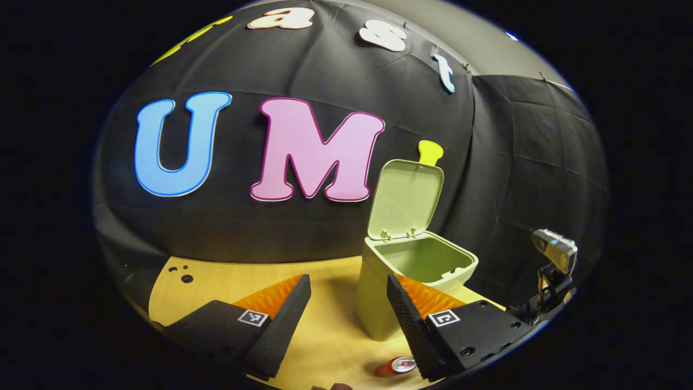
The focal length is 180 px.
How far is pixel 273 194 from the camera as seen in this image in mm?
441

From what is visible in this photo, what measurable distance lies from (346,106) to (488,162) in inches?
31.32

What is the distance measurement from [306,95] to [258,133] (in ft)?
0.548

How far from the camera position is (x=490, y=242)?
2.098 ft

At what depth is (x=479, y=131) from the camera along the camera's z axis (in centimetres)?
68.9

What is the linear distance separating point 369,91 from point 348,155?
244 mm

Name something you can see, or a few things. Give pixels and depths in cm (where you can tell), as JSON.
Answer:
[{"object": "garbage bin", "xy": [377, 296], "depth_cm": 29.5}, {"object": "pop can", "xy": [397, 366]}]

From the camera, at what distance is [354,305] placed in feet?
1.370

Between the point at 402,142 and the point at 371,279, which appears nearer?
the point at 371,279

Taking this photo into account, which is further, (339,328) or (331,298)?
(331,298)

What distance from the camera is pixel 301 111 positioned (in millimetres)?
381

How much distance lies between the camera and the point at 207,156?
313mm

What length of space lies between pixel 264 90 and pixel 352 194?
430 millimetres

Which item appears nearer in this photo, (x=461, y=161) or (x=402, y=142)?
(x=402, y=142)

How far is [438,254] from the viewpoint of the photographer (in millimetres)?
380

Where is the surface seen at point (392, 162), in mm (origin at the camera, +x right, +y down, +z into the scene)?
(91, -87, 328)

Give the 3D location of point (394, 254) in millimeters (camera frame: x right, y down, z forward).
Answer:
(125, 157, 420)

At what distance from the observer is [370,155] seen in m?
0.509
